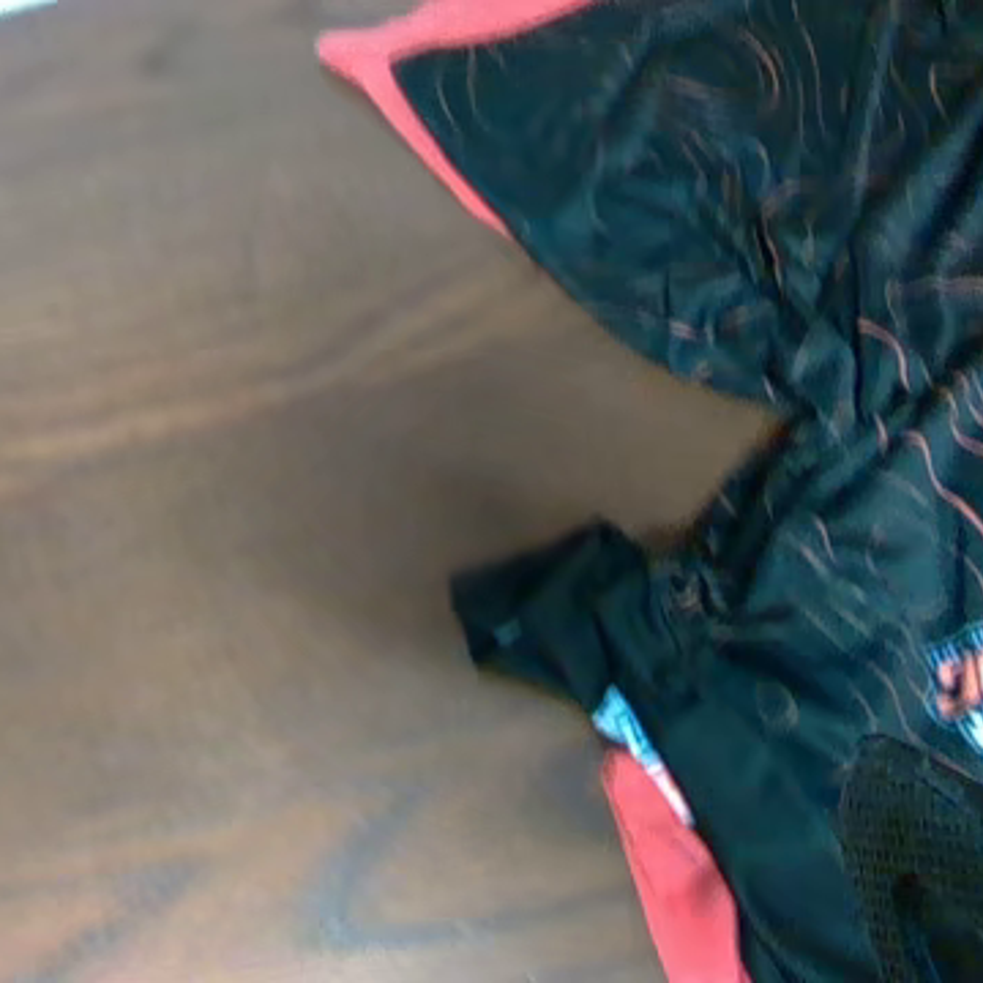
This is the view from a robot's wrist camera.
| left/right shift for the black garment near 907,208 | 23.7 cm to the right |
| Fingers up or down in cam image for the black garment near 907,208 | up |
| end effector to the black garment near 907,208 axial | 36.1 cm |
